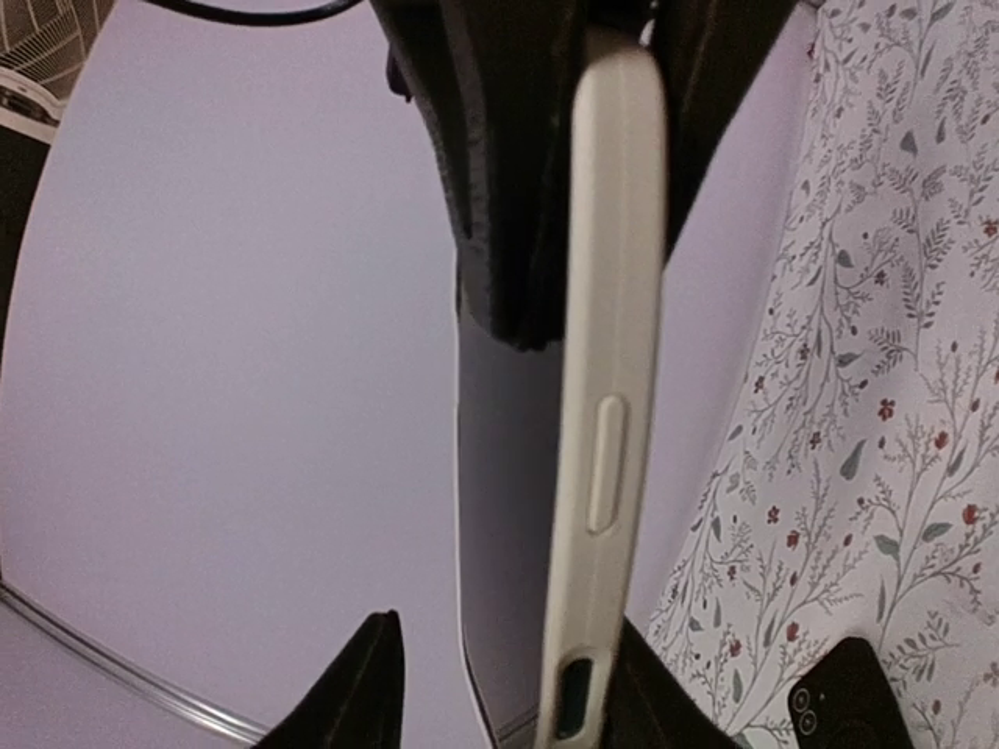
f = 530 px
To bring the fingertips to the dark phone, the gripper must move 20.6 centimetres right, 19.0 centimetres down and 5.2 centimetres forward.
